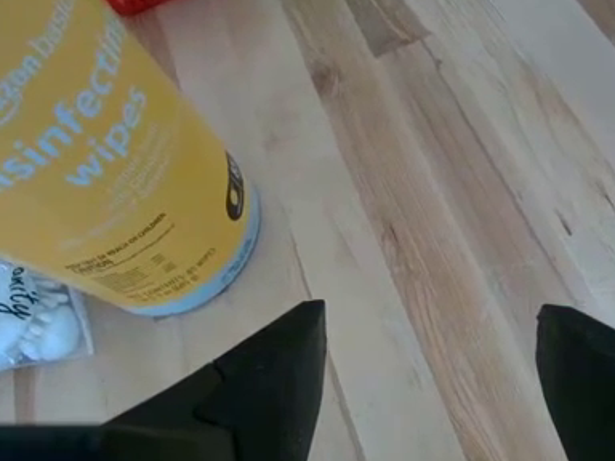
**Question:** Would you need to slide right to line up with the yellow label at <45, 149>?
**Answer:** No.

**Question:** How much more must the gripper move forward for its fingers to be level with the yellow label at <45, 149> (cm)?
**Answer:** 7.0 cm.

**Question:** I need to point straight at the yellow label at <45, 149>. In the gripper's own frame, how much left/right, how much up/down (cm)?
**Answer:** Left by 11.9 cm and up by 2.1 cm.

